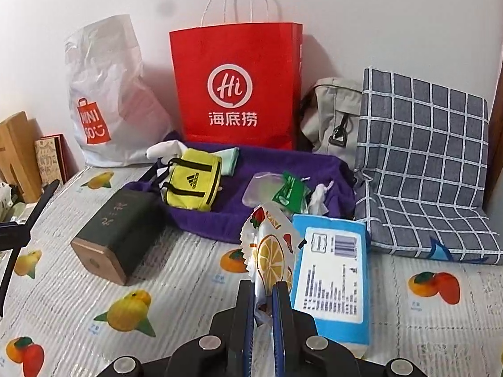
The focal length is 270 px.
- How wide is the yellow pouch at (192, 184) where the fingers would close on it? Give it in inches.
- about 3.2 inches
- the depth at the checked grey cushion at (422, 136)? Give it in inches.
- about 15.2 inches
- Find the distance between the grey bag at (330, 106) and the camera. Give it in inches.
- about 18.1 inches
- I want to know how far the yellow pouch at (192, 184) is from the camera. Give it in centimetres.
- about 41.8 centimetres
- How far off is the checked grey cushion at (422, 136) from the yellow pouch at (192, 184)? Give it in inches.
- about 15.2 inches
